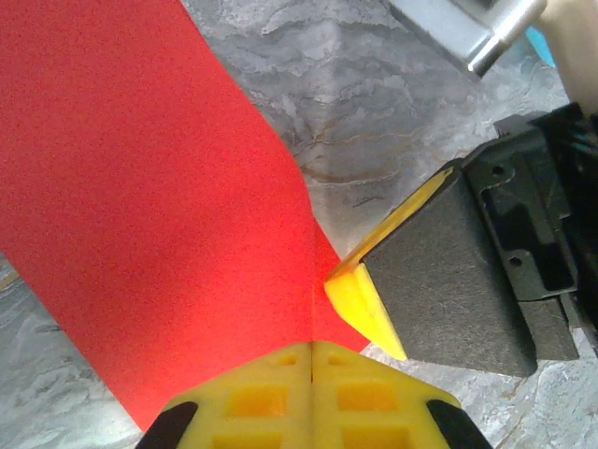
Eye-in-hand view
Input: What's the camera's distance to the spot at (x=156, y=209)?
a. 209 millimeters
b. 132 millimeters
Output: b
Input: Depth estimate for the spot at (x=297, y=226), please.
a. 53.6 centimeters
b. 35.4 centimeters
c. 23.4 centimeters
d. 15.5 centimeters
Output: d
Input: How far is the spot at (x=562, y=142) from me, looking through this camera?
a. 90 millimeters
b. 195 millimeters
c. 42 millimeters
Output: a
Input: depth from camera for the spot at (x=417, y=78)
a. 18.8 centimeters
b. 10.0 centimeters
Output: a
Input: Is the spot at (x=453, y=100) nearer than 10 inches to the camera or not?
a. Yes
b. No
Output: a
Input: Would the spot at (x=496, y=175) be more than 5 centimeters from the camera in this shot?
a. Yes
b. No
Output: a
